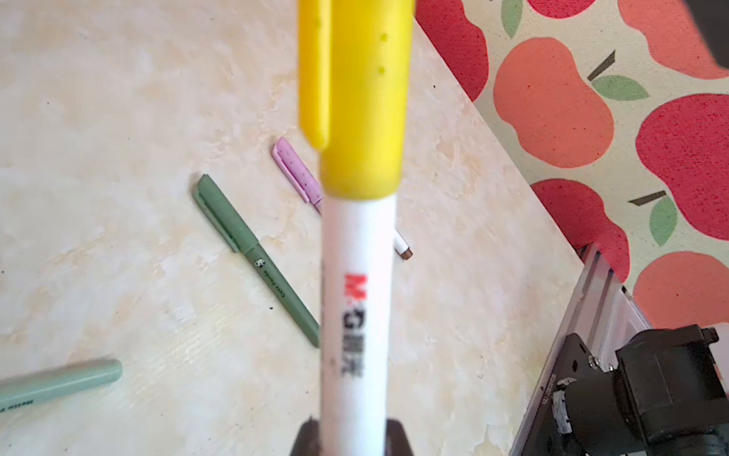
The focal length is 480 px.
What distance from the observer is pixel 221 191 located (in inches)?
12.90

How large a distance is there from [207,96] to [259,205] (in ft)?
0.309

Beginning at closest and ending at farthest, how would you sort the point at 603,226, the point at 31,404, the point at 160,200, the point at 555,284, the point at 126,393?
the point at 31,404 → the point at 126,393 → the point at 160,200 → the point at 555,284 → the point at 603,226

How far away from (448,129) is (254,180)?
31.1 centimetres

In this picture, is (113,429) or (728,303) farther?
(728,303)

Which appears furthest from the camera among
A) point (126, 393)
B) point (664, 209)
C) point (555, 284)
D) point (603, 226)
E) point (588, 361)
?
point (603, 226)

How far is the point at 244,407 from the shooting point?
0.970ft

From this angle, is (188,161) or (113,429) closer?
(113,429)

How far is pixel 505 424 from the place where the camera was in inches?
17.31

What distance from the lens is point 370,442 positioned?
0.248ft

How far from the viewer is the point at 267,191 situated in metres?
0.372

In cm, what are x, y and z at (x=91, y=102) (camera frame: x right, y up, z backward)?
(-18.1, 7.8, -30.4)

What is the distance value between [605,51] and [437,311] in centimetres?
42.4

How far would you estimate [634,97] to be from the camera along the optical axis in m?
0.630

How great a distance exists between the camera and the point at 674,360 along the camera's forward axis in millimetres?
401

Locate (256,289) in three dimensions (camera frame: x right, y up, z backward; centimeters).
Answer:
(-7.4, -3.7, -33.1)

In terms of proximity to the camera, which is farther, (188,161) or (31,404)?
(188,161)

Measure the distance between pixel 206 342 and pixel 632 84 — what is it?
60.5 cm

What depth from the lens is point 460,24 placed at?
71.3cm

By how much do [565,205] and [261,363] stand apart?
566 millimetres

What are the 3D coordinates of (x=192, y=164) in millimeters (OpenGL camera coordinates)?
(-123, 43, -336)

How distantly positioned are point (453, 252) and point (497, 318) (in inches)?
2.91

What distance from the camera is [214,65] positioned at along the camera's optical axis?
38.8cm
